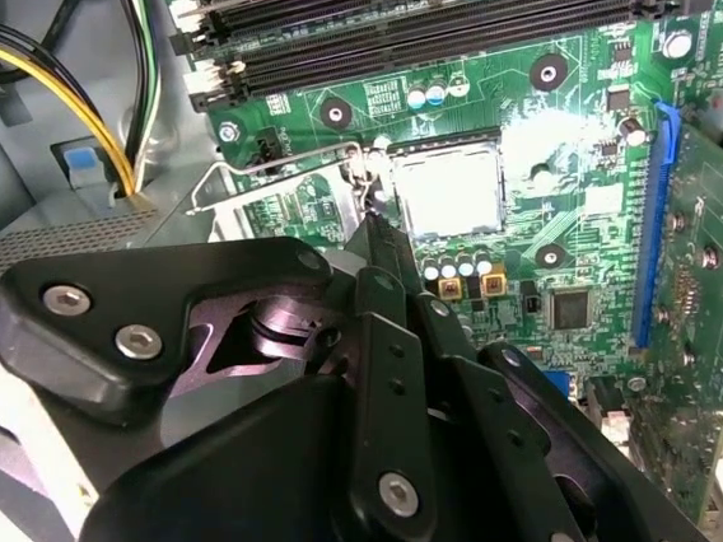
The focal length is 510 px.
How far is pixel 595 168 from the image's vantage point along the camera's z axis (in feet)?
0.62

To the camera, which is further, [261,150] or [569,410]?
[261,150]

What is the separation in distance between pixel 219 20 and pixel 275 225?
3.29 inches

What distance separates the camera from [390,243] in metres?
0.16

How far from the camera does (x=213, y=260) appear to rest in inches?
3.88

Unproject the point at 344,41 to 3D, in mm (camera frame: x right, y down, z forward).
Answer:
(-6, -78, 171)

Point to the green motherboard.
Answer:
[549, 169]

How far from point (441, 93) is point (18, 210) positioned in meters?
0.20

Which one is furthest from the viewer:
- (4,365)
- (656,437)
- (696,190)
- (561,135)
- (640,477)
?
(656,437)

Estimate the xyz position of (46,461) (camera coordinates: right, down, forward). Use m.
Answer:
(-0.045, 0.027, 0.069)

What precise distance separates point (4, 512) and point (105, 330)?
0.212 ft

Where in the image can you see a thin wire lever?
(306,155)

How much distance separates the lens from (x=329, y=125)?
0.628 ft

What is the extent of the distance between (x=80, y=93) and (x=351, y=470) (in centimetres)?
16.1

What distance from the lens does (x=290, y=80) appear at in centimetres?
18.0

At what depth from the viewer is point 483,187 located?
0.633ft

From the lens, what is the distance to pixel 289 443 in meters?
0.07

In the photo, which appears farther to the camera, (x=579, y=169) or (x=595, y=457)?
(x=579, y=169)

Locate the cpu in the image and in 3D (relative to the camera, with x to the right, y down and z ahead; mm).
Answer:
[449, 194], at (34, -29, 195)

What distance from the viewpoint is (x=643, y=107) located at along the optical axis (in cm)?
17.6
